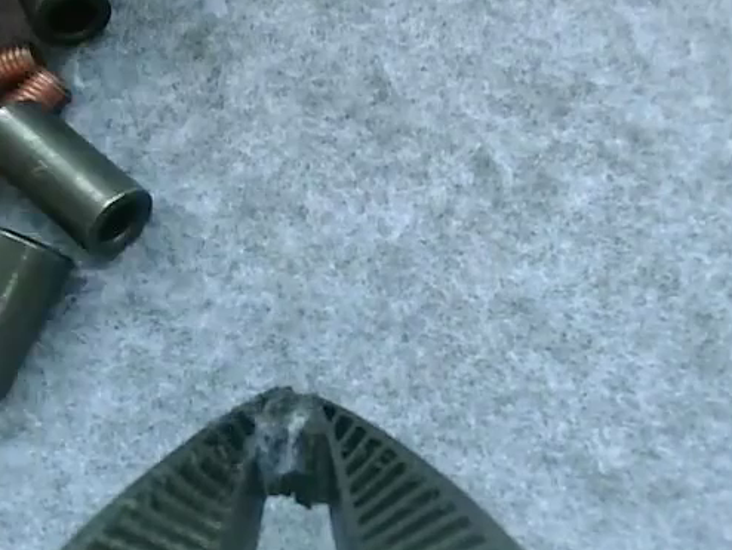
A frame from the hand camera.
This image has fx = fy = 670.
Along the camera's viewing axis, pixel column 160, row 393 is 158 mm out.
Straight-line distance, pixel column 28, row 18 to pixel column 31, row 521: 120 mm.
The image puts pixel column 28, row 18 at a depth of 168 mm.
